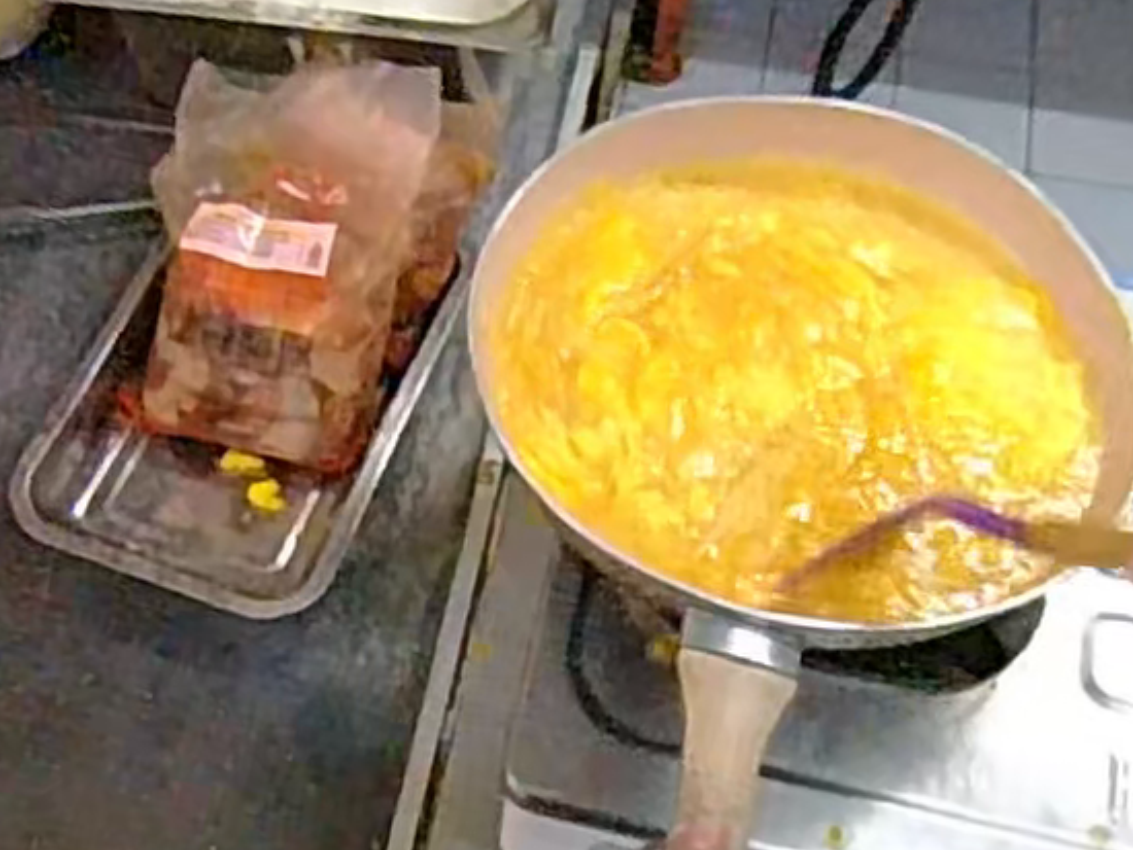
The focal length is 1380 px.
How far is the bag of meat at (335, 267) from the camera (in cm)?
84.9
